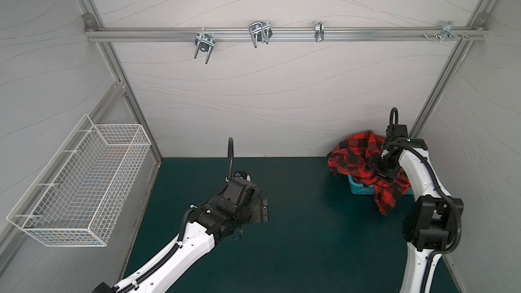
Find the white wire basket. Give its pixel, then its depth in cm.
(68, 200), 67.4 cm
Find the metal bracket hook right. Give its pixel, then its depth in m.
(448, 31), 0.786 m
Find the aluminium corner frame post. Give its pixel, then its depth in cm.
(90, 20), 78.5 cm
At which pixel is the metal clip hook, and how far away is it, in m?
(319, 34), 0.804 m
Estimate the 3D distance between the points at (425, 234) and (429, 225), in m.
0.023
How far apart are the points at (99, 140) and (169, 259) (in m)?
0.556
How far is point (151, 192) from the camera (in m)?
1.142
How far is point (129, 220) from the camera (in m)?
1.057
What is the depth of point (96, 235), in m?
0.570
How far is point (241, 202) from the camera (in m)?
0.604
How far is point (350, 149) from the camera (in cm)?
107.3
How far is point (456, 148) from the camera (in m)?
0.918
